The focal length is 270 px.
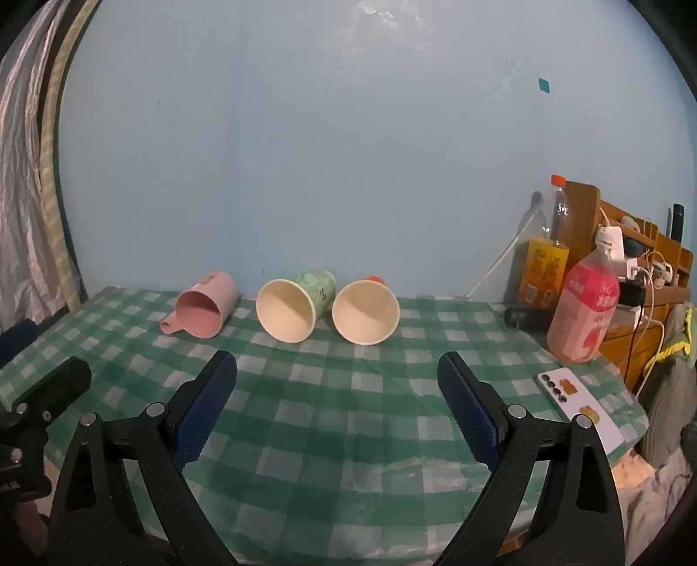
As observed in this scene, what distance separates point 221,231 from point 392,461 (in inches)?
16.93

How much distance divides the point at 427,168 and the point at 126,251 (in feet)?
2.040

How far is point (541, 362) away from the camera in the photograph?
29.6cm

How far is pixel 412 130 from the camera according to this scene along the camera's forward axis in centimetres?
37.4

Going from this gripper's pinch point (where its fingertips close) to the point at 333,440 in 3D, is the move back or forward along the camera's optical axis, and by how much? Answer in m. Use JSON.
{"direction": "forward", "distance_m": 0.083}

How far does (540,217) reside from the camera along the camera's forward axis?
16.33 inches

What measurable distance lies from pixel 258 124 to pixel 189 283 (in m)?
0.325

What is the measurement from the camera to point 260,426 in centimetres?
22.0

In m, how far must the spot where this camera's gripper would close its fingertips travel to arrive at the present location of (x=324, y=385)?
0.171

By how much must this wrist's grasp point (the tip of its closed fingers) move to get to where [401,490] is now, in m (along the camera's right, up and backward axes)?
(0.049, -0.127, -0.032)

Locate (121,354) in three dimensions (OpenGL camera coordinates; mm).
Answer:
(-304, -100, -277)

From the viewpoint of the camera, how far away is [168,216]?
426 mm

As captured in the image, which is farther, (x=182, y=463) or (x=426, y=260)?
(x=426, y=260)

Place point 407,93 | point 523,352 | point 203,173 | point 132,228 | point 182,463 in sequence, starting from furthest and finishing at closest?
point 132,228
point 203,173
point 407,93
point 523,352
point 182,463

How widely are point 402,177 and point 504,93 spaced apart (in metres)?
0.279

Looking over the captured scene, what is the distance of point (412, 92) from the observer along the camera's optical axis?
0.349 metres

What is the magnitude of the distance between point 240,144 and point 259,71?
5.43 inches

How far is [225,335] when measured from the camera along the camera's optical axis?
0.357m

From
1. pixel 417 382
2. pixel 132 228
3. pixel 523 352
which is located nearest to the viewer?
pixel 417 382

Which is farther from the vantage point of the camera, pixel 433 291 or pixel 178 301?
pixel 433 291

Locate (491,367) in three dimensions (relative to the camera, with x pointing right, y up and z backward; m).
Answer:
(0.203, -0.112, -0.303)

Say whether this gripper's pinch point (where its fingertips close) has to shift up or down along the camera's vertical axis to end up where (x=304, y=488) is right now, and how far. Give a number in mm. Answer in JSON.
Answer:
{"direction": "down", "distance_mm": 124}

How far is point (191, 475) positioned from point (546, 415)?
1.192ft

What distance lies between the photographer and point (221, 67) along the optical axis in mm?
325

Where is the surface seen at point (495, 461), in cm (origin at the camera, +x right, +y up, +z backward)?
(4.4, -5.1, -5.4)

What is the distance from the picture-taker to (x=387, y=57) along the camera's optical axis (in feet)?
1.063
